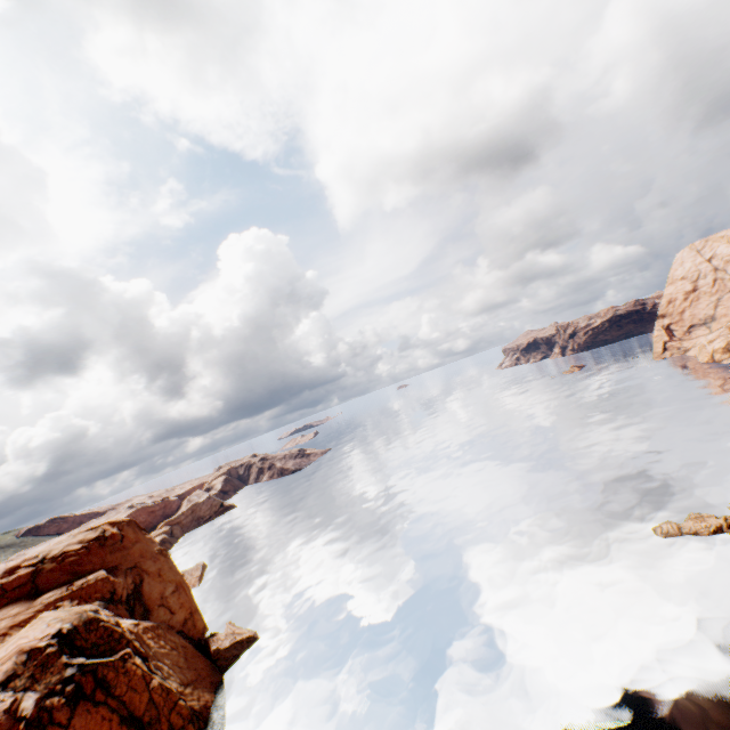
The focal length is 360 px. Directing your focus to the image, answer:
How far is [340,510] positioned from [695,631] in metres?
62.1

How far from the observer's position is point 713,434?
52.0m

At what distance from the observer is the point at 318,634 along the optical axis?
41.2m

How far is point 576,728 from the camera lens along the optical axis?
22922 millimetres

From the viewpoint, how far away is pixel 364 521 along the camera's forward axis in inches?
2687

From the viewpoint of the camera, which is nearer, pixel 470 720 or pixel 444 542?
pixel 470 720

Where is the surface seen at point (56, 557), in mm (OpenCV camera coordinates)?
(-35609, 22181, 42125)

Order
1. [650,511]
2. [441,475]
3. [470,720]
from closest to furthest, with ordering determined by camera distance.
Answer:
[470,720] → [650,511] → [441,475]

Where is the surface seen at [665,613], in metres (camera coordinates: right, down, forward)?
(23.24, 19.18, 28.22)

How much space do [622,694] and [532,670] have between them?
5.92 m

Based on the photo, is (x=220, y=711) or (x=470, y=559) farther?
(x=470, y=559)

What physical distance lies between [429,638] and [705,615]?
2181cm

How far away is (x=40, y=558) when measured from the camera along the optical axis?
137 feet

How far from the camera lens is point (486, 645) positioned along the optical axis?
1240 inches

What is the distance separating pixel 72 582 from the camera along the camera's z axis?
133 feet

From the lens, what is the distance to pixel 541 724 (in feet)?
78.3

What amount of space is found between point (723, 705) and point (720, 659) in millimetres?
3300

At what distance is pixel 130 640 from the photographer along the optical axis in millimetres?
31281

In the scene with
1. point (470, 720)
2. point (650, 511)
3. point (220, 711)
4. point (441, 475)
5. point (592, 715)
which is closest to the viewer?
point (592, 715)

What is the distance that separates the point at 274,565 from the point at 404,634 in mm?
35358

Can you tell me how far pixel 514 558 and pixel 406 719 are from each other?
66.1 feet

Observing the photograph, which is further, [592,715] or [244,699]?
[244,699]

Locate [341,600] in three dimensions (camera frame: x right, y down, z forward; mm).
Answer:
(-2951, 29725, 46062)
